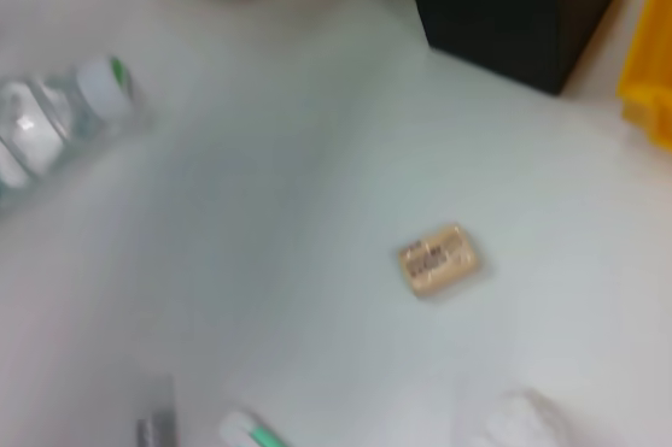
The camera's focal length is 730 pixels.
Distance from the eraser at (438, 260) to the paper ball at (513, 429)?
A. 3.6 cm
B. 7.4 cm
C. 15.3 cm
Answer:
B. 7.4 cm
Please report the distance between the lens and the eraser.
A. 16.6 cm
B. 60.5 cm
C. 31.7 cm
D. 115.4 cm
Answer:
C. 31.7 cm
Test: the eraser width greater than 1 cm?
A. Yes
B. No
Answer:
A. Yes
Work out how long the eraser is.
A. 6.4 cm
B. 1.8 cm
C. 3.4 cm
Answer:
C. 3.4 cm
